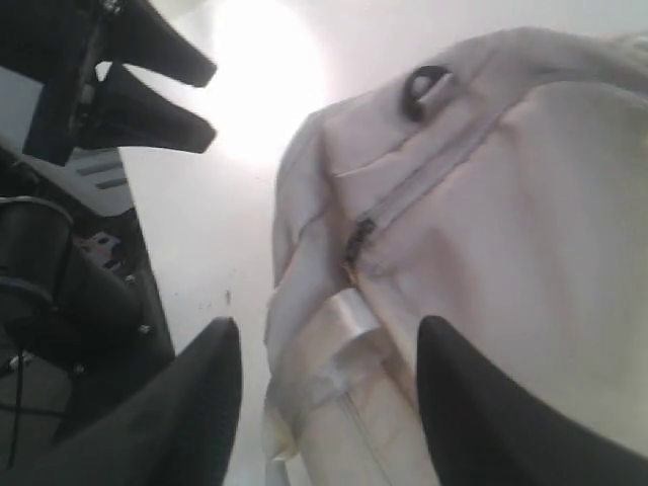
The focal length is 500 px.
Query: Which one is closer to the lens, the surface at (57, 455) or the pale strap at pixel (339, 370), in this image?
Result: surface at (57, 455)
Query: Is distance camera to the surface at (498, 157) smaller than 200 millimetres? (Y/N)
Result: N
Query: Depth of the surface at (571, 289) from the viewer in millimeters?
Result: 294
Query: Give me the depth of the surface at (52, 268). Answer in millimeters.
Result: 373
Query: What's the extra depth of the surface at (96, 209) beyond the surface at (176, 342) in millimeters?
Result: 822
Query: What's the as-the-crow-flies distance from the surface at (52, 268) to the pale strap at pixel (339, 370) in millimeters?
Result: 228
